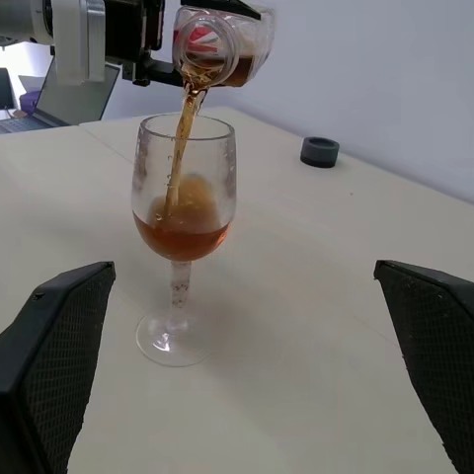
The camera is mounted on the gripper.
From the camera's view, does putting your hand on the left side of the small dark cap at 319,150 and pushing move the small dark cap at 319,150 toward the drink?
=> no
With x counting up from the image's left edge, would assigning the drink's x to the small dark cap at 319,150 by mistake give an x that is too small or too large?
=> too small
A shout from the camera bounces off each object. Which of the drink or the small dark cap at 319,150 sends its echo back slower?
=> the small dark cap
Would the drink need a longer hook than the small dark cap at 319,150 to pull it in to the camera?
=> no
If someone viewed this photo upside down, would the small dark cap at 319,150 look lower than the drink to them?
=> yes
